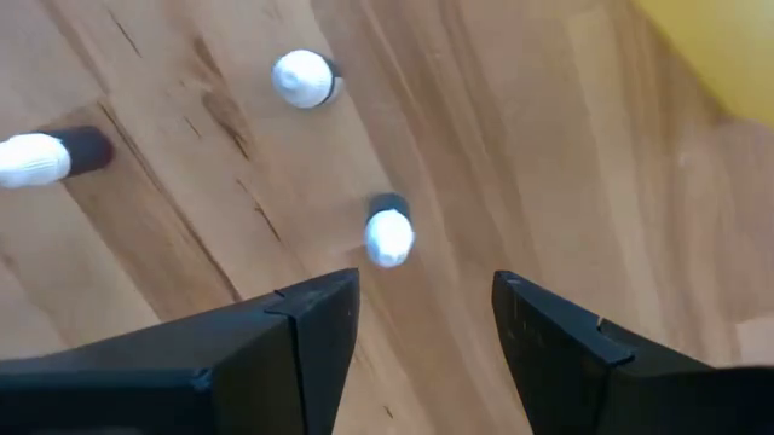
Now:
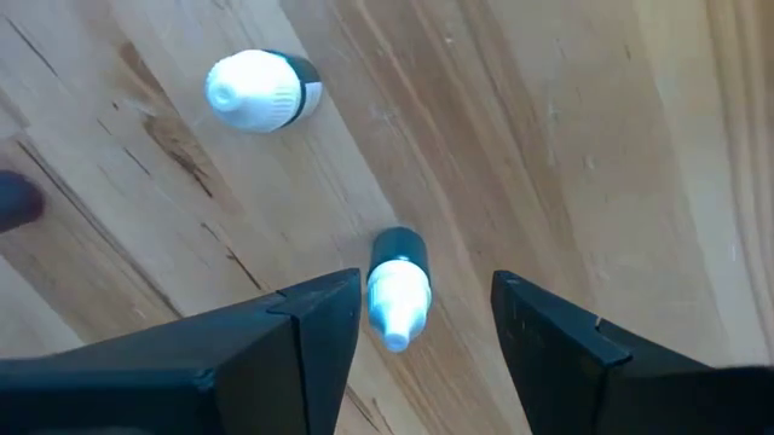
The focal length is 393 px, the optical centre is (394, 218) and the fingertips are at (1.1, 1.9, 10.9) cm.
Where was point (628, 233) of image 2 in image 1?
[562, 210]
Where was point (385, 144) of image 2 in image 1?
[385, 128]
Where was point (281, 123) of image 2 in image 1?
[317, 102]
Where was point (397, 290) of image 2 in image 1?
[389, 228]
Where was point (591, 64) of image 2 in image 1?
[539, 81]
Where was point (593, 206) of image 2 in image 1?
[537, 187]
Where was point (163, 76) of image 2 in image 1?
[222, 64]
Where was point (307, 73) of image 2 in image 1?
[335, 70]
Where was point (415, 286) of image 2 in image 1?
[402, 230]
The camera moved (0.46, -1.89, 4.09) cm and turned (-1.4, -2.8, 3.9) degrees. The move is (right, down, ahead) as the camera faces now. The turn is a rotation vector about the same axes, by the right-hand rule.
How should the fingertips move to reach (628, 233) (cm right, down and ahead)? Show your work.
Same point in image 1: (562, 210)
Lens distortion: small
With the camera's turn undone = (562, 210) rotated by (1.4, 2.8, -3.9) degrees = (584, 188)
Shift in y = 188 - 233 = -45 px
Pixels from centre = 188 - 218 = -30 px
Depth = (focal length * move down - pixels from centre * move ahead) / shift = (393 * (-1.89) - (-30) * 4.09) / (-45) = (-742.77 - (-122.7)) / (-45) = -620.07 / (-45) = 13.8 cm
Right of the camera = (x - centre x) * depth / focal length = (628 - 394) * 13.8 / 393 = 8.2 cm
Down from the camera = (y - centre y) * depth / focal length = (233 - 218) * 13.8 / 393 = 0.5 cm
Offset = (right, down, depth) - fingertips = (8.2, 0.5, 13.8) - (1.1, 1.9, 10.9) = (7.1, -1.4, 2.9) cm
Between the fingers? no
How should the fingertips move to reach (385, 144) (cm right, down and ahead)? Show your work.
Same point in image 1: (385, 128)
Lens distortion: small
With the camera's turn undone = (385, 128) rotated by (1.4, 2.8, -3.9) degrees = (398, 118)
Shift in y = 118 - 144 = -26 px
Pixels from centre = 118 - 218 = -100 px
Depth = (focal length * move down - pixels from centre * move ahead) / shift = (393 * (-1.89) - (-100) * 4.09) / (-26) = (-742.77 - (-409)) / (-26) = -333.77 / (-26) = 12.8 cm
Right of the camera = (x - centre x) * depth / focal length = (385 - 394) * 12.8 / 393 = -0.3 cm
Down from the camera = (y - centre y) * depth / focal length = (144 - 218) * 12.8 / 393 = -2.4 cm
Offset = (right, down, depth) - fingertips = (-0.3, -2.4, 12.8) - (1.1, 1.9, 10.9) = (-1.4, -4.3, 1.9) cm
Between the fingers? no
